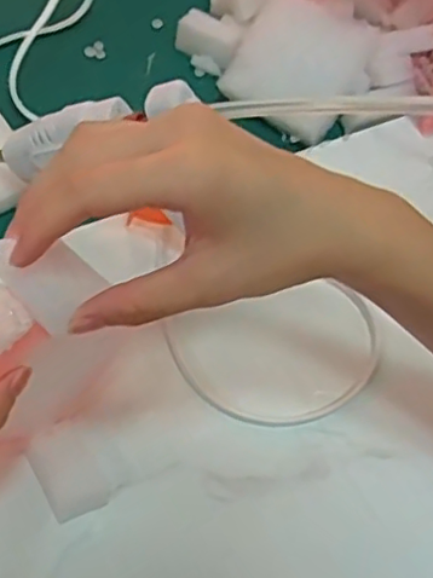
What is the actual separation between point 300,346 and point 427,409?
0.071 meters

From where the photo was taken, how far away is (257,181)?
244mm

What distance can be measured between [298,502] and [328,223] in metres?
0.160

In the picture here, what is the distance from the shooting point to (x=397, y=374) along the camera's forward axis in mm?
390

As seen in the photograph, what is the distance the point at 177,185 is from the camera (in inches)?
9.32

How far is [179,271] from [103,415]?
0.428 ft

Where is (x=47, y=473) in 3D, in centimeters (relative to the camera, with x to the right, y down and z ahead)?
(-8.2, 9.0, 33.8)

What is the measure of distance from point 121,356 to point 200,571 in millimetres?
111

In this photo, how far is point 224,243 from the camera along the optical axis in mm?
247

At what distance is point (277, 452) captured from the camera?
0.363 metres

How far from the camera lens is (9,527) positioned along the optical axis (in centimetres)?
32.5

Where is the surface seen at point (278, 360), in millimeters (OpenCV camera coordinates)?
(32, 40, 396)

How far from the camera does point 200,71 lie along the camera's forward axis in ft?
1.696

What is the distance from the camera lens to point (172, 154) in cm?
23.7

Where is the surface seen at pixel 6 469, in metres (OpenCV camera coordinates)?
(-0.101, 0.087, 0.333)

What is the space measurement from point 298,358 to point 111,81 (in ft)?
0.778

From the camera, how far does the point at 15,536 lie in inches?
12.77

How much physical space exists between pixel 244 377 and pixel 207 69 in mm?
236
